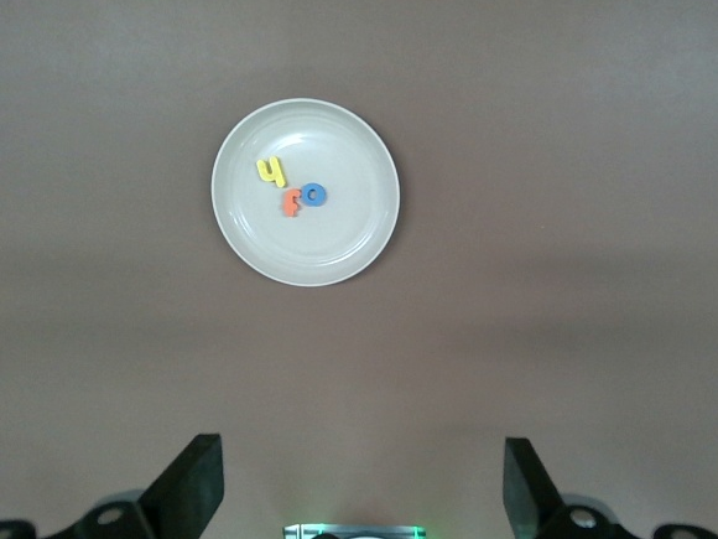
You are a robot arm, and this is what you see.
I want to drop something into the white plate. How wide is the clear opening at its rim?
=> 189 millimetres
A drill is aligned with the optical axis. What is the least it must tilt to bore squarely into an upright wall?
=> 74°
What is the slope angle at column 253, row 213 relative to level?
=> 7°
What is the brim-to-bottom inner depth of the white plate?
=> 20 millimetres
